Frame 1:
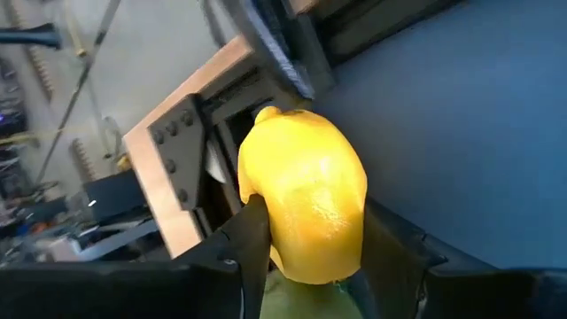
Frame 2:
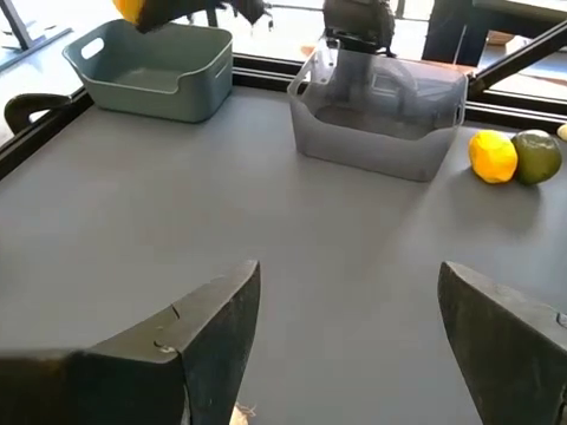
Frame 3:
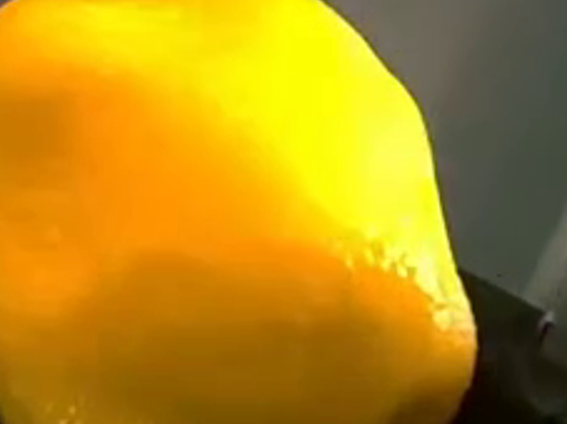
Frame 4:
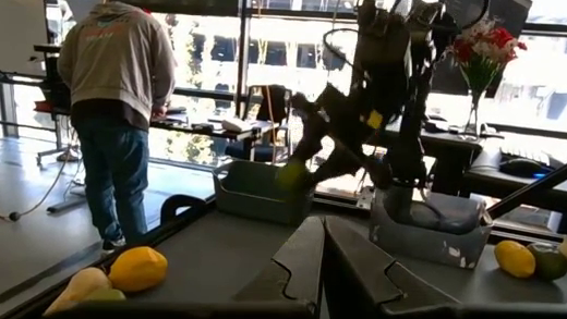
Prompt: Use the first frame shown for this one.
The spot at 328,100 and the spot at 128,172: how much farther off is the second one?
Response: 161.9 cm.

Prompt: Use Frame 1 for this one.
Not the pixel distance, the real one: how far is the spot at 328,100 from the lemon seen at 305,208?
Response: 4.8 cm.

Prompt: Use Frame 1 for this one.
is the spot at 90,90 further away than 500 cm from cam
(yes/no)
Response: No.

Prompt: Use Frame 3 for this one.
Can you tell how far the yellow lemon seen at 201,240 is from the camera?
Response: 7.0 cm.

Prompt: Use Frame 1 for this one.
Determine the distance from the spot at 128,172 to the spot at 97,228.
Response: 36.0 cm.

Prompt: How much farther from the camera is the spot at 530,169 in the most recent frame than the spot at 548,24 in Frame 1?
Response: 91.6 cm.

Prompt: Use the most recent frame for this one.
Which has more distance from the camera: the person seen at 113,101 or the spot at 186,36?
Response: The spot at 186,36.

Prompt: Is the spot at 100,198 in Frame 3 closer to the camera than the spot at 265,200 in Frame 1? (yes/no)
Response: Yes.

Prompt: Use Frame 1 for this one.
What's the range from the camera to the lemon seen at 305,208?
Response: 8.8 cm.

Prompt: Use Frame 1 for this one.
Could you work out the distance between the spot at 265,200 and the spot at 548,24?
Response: 9.1 cm.

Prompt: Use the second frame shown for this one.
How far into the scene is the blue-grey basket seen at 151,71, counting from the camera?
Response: 61.5 cm.

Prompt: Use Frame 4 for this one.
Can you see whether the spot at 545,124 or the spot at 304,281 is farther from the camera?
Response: The spot at 545,124.

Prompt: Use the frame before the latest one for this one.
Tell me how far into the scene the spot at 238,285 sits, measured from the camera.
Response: 7.0 cm.

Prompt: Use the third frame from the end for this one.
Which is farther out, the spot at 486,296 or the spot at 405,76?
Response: The spot at 405,76.

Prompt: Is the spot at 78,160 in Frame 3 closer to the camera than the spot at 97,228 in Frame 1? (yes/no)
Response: Yes.

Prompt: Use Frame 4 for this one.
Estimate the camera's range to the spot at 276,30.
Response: 340.2 cm.

